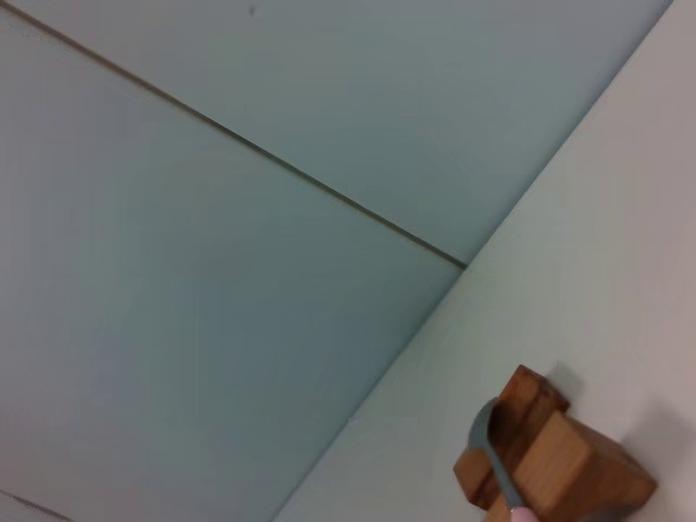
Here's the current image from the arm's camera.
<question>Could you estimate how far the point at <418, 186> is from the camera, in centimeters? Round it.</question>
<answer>46 cm</answer>
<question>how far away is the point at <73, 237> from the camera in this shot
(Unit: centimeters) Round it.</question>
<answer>48 cm</answer>
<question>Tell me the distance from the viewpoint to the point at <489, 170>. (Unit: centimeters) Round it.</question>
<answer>46 cm</answer>
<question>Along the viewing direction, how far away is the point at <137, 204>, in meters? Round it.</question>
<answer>0.47 m</answer>
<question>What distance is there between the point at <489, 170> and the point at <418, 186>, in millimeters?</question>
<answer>50 mm</answer>
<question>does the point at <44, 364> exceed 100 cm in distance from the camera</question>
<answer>No</answer>
